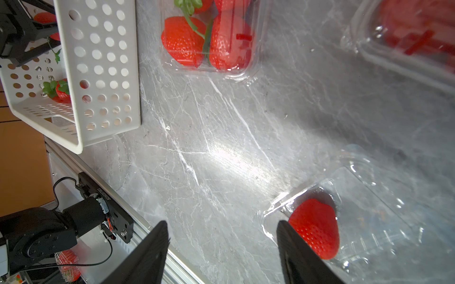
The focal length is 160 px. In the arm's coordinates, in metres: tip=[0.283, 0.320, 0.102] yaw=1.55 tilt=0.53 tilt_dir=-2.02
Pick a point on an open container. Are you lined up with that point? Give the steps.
Open container: pixel (368, 221)
Spot straight below the gripper: (263, 170)
Gap right in the image ≈ 0.092 m
Gap up in the image ≈ -0.024 m
Image right, in the arm's axes = (cos(yaw), sin(yaw)) = (cos(1.55), sin(1.55)) = (0.021, 1.000)
Image up, in the arm's axes = (-sin(yaw), cos(yaw)) = (-1.000, 0.021)
Move = gap right × image right + gap up × image up = 0.092 × (0.021, 1.000) + (-0.024) × (-1.000, 0.021) = (0.026, 0.091) m
Target = tip + move = (0.283, 0.320) + (0.026, 0.091) = (0.309, 0.411) m
Length of the move = √(0.026² + 0.091²) = 0.095 m
Lined up (within 0.02 m)? 0.095 ≥ 0.02, so no
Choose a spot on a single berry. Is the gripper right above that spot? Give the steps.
Single berry: pixel (315, 228)
Spot straight below the gripper: (263, 170)
Gap right in the image ≈ 0.050 m
Gap up in the image ≈ -0.023 m
Image right, in the arm's axes = (cos(yaw), sin(yaw)) = (cos(1.55), sin(1.55)) = (0.021, 1.000)
Image up, in the arm's axes = (-sin(yaw), cos(yaw)) = (-1.000, 0.021)
Move = gap right × image right + gap up × image up = 0.050 × (0.021, 1.000) + (-0.023) × (-1.000, 0.021) = (0.024, 0.050) m
Target = tip + move = (0.283, 0.320) + (0.024, 0.050) = (0.307, 0.370) m
Length of the move = √(0.024² + 0.050²) = 0.055 m
Lined up (within 0.02 m)? 0.055 ≥ 0.02, so no
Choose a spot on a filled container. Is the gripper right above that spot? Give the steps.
Filled container: pixel (210, 41)
Spot straight below the gripper: (263, 170)
Gap right in the image ≈ -0.039 m
Gap up in the image ≈ 0.111 m
Image right, in the arm's axes = (cos(yaw), sin(yaw)) = (cos(1.55), sin(1.55)) = (0.021, 1.000)
Image up, in the arm's axes = (-sin(yaw), cos(yaw)) = (-1.000, 0.021)
Move = gap right × image right + gap up × image up = -0.039 × (0.021, 1.000) + 0.111 × (-1.000, 0.021) = (-0.112, -0.037) m
Target = tip + move = (0.283, 0.320) + (-0.112, -0.037) = (0.171, 0.283) m
Length of the move = √((-0.112)² + (-0.037)²) = 0.118 m
Lined up (within 0.02 m)? 0.118 ≥ 0.02, so no
